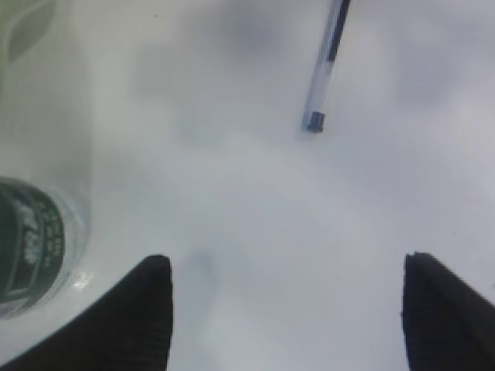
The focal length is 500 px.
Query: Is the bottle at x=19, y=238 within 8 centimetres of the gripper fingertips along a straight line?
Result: no
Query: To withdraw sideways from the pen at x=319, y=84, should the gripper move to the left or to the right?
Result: left
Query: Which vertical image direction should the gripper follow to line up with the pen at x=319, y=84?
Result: up
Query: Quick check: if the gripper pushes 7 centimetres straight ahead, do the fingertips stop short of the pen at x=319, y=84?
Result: yes
